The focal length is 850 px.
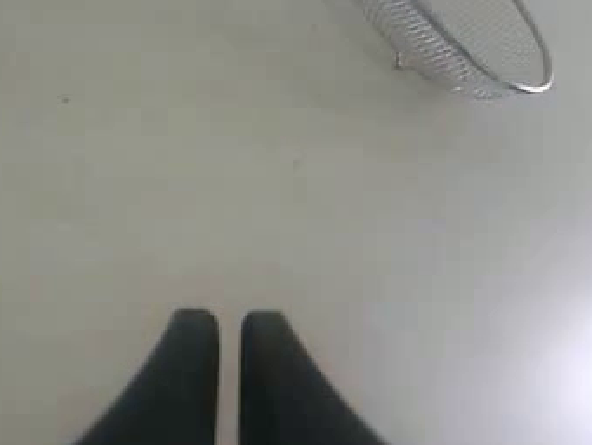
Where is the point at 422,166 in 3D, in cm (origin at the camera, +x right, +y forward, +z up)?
(9.5, 64.4, 4.2)

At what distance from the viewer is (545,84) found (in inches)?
28.48

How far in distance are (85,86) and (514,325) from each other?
0.333 metres

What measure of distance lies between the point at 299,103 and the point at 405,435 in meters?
0.234

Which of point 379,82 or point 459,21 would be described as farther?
point 459,21

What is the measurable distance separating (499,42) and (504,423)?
0.385 meters

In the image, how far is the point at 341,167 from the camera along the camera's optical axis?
574 millimetres

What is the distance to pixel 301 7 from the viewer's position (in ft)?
2.171

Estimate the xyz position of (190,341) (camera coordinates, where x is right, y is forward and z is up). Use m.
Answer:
(-0.014, 0.117, -0.016)

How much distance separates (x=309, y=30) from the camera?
64.9 cm

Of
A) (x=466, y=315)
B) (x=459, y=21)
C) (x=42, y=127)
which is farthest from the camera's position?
(x=459, y=21)

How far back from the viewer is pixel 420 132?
66.9cm

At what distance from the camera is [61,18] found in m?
0.476

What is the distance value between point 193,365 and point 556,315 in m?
0.575

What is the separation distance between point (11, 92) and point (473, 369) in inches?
12.57

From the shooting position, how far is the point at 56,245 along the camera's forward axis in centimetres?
38.7

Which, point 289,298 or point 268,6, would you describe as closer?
point 289,298

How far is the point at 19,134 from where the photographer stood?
41.0 cm

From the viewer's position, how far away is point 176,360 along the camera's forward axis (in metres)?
0.110

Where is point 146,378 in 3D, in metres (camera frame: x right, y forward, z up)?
(-0.018, 0.105, -0.019)

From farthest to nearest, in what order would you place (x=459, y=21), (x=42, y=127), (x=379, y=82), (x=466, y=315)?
(x=459, y=21), (x=379, y=82), (x=466, y=315), (x=42, y=127)

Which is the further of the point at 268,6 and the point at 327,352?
the point at 268,6

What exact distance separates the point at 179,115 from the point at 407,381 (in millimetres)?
201
